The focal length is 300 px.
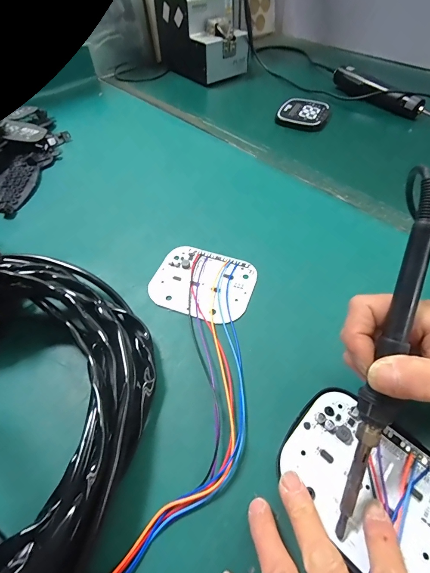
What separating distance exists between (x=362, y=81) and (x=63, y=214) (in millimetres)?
627

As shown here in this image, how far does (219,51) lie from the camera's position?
622 mm

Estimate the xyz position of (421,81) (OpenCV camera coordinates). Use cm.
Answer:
(48.4, -48.3, 67.3)

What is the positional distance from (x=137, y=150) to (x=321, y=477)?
500 millimetres

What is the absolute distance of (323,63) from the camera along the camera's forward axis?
0.70 m

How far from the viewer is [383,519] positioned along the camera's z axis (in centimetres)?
18.4

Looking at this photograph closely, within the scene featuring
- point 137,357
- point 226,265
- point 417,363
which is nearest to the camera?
point 417,363

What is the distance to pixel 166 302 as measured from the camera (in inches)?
11.82

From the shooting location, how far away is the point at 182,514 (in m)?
0.20

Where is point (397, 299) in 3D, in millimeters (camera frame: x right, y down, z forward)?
(109, 7, 178)

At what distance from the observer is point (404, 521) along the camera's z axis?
0.19 m

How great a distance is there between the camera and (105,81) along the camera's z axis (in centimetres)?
69.2

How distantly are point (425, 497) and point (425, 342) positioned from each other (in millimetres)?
104

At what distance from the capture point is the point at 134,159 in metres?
0.48

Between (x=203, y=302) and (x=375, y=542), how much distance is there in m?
0.20

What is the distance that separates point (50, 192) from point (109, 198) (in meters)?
0.08

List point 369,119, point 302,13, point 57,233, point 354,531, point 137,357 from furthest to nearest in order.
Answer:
point 302,13 → point 369,119 → point 57,233 → point 137,357 → point 354,531

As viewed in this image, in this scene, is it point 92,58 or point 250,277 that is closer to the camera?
point 250,277

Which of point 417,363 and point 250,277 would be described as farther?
point 250,277

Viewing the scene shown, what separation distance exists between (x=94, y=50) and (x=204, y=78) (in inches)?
10.35

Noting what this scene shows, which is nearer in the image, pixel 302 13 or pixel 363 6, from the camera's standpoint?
pixel 363 6

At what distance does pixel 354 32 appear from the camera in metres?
0.83

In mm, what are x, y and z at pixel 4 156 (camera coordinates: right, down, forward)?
(-339, -211, 476)
